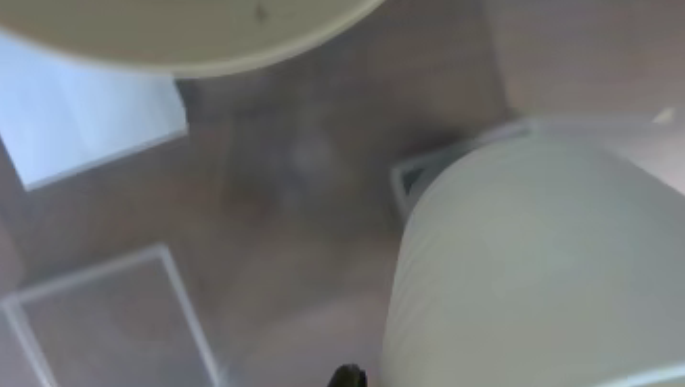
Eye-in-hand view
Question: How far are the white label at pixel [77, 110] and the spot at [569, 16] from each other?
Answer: It's about 21 centimeters.

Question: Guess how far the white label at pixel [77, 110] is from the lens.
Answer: Close to 26 centimeters.

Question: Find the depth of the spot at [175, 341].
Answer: The spot at [175, 341] sits about 29 centimeters away.

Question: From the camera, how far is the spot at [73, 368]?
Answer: 28 centimeters.

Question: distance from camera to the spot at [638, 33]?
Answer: I'd estimate 28 centimeters.

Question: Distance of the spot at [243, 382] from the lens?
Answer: It's about 29 centimeters away.

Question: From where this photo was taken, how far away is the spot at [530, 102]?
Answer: 28 centimeters from the camera.

